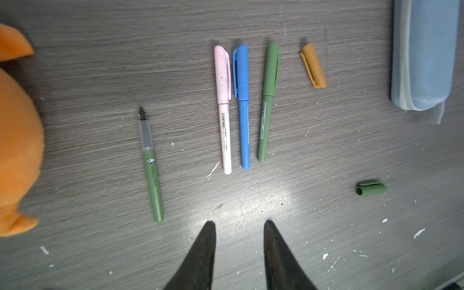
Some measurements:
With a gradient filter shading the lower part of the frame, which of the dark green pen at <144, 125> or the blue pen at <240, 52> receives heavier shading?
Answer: the dark green pen
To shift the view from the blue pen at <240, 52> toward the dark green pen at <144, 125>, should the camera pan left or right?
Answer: left
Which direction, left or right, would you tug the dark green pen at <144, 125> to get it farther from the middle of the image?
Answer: left
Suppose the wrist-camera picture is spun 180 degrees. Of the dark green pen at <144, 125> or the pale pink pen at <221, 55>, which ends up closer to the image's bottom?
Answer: the pale pink pen
